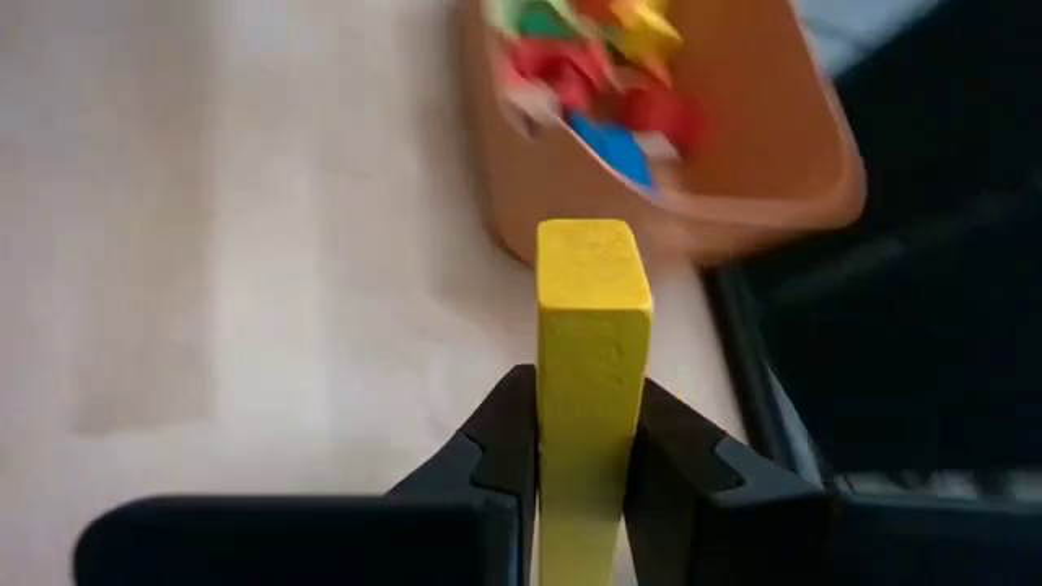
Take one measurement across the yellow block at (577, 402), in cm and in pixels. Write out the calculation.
Real span ≈ 1.5 cm
Endpoints: (536, 402), (640, 402)
Apparent span = 640 − 536 = 104 px
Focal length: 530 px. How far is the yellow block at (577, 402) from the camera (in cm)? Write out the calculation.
Depth = focal length × real span ÷ apparent span = 530 × 1.5 ÷ 104 = 7.6 cm
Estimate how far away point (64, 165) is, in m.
0.23
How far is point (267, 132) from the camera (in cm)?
27.9
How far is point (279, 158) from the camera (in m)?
0.28
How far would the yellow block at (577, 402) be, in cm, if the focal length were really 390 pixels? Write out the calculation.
Depth = focal length × real span ÷ apparent span = 390 × 1.5 ÷ 104 = 5.6 cm
